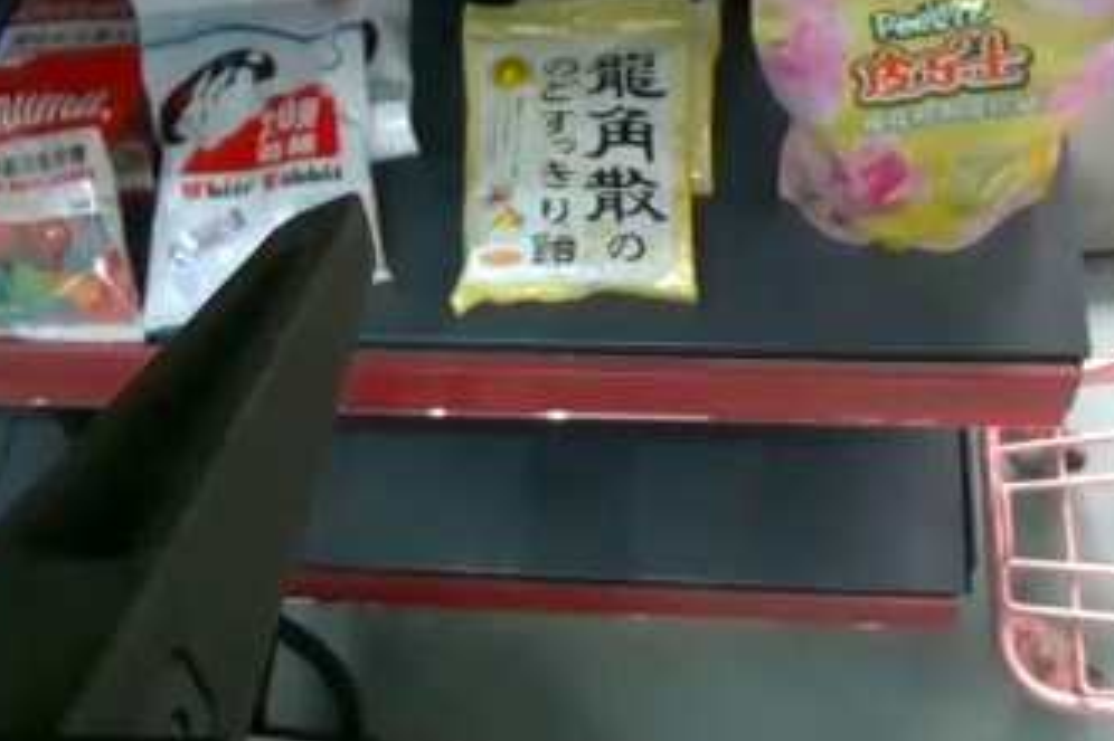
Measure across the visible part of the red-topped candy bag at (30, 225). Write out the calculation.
Real size ≈ 16.0 cm
Opposite edges: (30, 62), (30, 336)
Size in pixels = 336 − 62 = 274 px
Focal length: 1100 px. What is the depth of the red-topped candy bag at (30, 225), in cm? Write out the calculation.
Depth = focal length × real size ÷ size in pixels = 1100 × 16.0 ÷ 274 = 64.2 cm
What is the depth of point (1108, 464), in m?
1.02
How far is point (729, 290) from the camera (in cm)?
59.9
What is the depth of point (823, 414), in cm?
60.9
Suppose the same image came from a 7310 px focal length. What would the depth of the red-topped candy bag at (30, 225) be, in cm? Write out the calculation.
Depth = focal length × real size ÷ size in pixels = 7310 × 16.0 ÷ 274 = 426.9 cm
